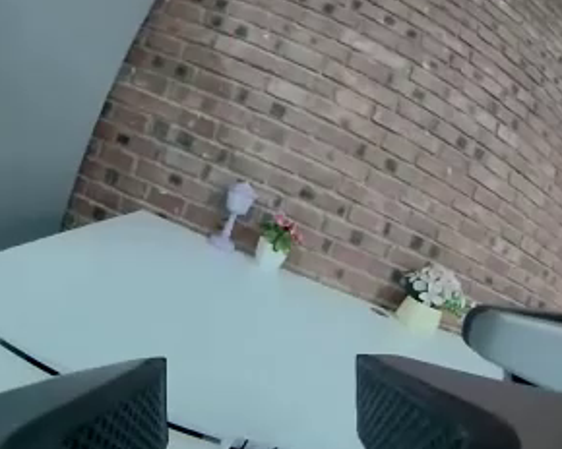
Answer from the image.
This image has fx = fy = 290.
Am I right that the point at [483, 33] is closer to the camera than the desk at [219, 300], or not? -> no
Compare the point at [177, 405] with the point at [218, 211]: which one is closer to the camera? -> the point at [177, 405]
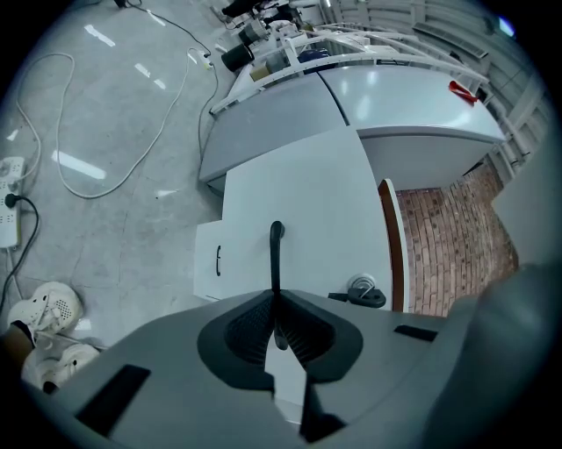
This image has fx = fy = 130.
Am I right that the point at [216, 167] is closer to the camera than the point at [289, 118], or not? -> no
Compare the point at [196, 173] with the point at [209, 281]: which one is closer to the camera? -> the point at [209, 281]
